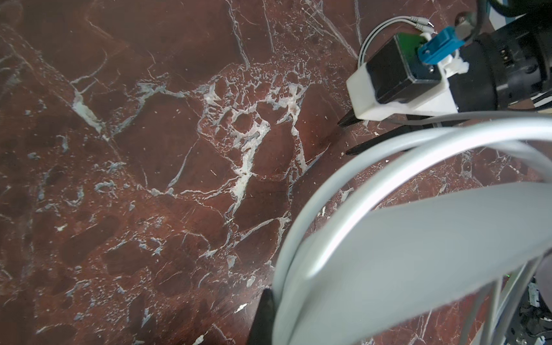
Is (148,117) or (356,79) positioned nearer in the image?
(356,79)

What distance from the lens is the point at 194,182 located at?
24.0 centimetres

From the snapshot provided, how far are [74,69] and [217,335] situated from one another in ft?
0.963

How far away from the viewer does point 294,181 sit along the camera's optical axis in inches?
10.76

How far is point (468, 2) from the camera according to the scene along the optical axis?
404 mm

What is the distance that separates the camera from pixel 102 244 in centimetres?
21.2

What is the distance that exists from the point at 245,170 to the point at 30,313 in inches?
8.83

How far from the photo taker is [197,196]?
0.787ft

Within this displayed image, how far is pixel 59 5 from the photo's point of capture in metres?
0.221

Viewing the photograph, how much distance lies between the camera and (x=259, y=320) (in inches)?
2.73

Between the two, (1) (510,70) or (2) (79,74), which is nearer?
(1) (510,70)

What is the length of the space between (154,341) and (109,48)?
28.3 cm

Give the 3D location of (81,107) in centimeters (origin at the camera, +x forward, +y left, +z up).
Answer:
(21.8, 19.2, 6.0)

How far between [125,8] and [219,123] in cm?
14.9

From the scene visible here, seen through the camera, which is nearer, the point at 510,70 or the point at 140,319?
the point at 510,70

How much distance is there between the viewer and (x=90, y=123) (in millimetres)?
219

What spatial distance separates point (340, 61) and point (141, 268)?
0.341 metres

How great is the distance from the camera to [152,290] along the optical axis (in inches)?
8.67

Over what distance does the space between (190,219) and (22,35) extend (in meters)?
0.226

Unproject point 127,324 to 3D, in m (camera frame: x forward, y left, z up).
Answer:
(0.212, 0.144, -0.139)

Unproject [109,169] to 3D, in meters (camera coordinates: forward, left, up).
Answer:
(0.220, 0.166, 0.003)
